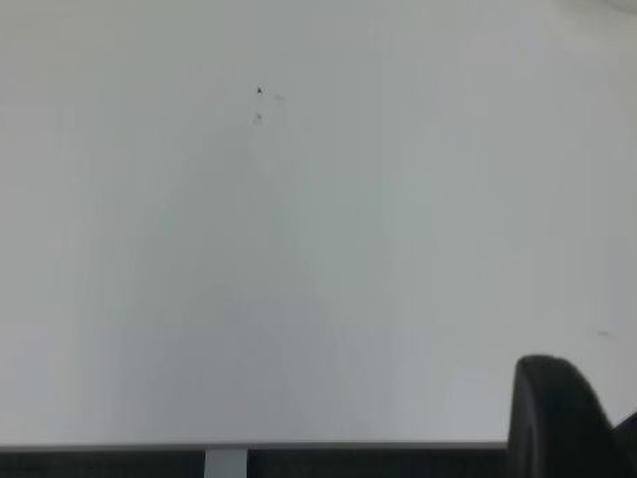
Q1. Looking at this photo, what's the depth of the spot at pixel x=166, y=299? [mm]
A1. 508 mm

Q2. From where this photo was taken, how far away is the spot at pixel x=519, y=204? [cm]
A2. 53.4 cm

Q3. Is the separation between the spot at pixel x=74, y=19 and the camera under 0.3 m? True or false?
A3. false

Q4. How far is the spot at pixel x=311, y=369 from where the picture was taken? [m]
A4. 0.489 m

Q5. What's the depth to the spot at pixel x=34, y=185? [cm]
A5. 54.1 cm

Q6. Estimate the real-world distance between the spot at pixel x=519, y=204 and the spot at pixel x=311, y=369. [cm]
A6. 17.0 cm

